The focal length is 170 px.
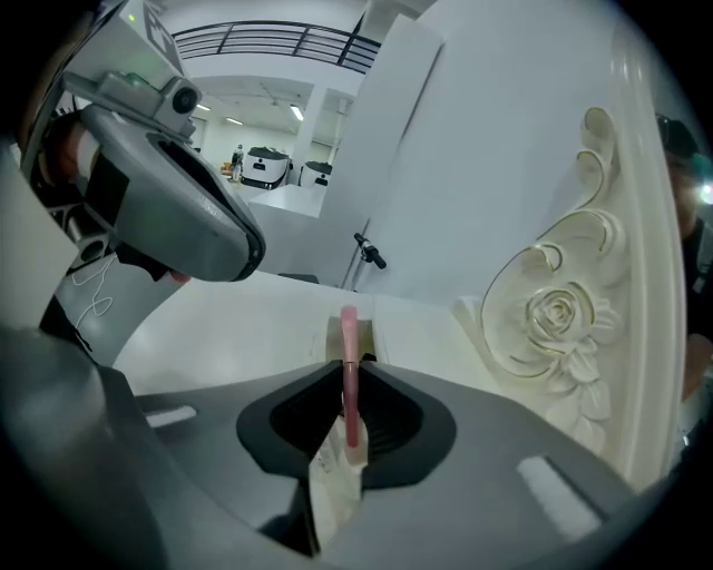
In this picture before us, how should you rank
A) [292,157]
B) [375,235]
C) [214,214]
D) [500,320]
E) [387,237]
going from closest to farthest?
[214,214] → [500,320] → [387,237] → [375,235] → [292,157]

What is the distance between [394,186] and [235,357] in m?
0.715

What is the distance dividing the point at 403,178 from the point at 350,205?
307 mm

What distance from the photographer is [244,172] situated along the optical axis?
1.766 meters

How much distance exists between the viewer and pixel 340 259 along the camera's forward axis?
0.946m

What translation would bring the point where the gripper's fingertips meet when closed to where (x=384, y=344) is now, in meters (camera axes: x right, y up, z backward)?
(0.034, -0.004, -0.036)

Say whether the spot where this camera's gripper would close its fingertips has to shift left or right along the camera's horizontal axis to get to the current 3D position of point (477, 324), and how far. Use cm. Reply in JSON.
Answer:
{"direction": "right", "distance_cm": 16.0}

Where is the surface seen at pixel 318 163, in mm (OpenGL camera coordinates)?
(-479, 1574, -1964)

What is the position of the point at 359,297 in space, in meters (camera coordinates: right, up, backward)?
(0.011, -0.035, -0.341)

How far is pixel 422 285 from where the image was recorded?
36.3 centimetres

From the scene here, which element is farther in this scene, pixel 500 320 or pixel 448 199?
pixel 448 199

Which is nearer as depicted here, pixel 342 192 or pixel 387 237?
pixel 387 237

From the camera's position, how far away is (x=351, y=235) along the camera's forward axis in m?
0.874

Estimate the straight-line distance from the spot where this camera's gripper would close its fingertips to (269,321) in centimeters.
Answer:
17.0

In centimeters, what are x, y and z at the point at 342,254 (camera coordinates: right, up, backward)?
(-6.4, 14.7, -92.9)

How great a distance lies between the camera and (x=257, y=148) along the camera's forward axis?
1.706 meters

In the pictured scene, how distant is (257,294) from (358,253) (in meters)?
0.704

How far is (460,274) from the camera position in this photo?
27.0cm

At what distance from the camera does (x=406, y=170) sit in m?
0.546

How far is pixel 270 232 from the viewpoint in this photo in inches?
31.63

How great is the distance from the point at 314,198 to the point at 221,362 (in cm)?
126.5

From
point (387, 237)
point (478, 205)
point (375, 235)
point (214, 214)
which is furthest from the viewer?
point (375, 235)

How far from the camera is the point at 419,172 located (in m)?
0.459

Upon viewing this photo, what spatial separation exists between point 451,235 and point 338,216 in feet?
2.026

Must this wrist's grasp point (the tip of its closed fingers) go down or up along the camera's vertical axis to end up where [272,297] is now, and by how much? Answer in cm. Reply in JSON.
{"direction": "up", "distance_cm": 2.4}

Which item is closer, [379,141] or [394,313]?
[394,313]

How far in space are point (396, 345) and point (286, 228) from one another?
2.727ft
